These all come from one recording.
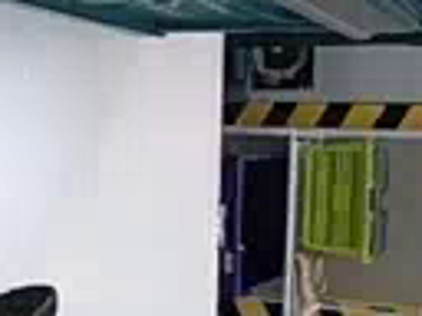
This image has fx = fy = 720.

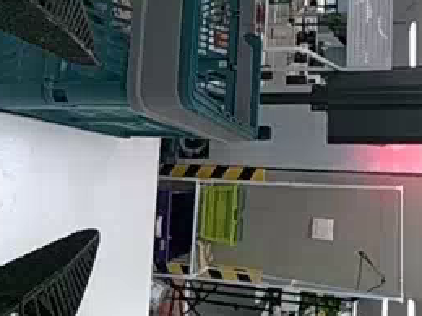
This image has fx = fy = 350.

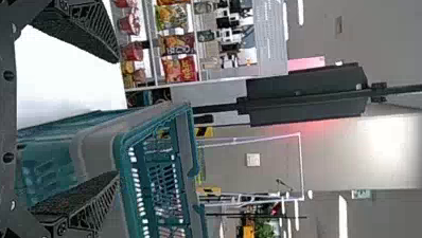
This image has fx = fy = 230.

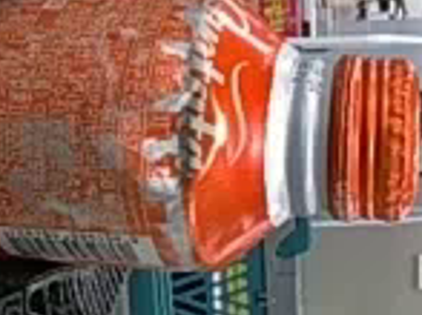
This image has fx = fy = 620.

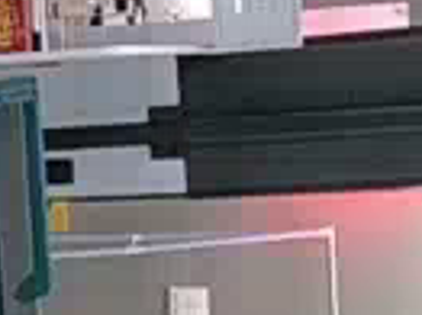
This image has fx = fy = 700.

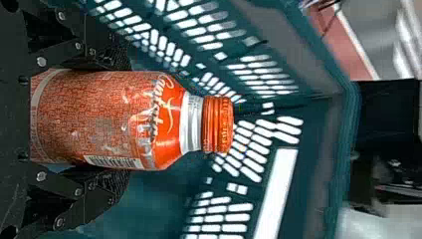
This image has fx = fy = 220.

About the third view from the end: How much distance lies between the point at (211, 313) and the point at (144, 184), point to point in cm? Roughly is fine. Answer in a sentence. I get 47 centimeters.
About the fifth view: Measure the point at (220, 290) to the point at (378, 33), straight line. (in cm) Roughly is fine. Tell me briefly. Somewhere around 103 centimeters.
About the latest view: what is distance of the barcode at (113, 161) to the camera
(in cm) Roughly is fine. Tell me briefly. About 14 centimeters from the camera.
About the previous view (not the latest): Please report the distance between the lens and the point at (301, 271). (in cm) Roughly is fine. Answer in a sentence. It's about 232 centimeters away.
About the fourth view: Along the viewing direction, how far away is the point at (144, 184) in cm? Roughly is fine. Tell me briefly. Looks like 13 centimeters.
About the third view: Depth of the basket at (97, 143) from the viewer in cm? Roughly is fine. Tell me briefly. Maybe 24 centimeters.
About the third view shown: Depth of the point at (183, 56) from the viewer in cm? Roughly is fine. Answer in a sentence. I'd estimate 155 centimeters.
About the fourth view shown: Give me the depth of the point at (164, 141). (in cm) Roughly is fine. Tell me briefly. Close to 13 centimeters.
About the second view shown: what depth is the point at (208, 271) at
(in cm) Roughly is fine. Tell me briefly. 227 centimeters from the camera.
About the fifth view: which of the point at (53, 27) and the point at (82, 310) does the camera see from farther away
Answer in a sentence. The point at (82, 310) is more distant.
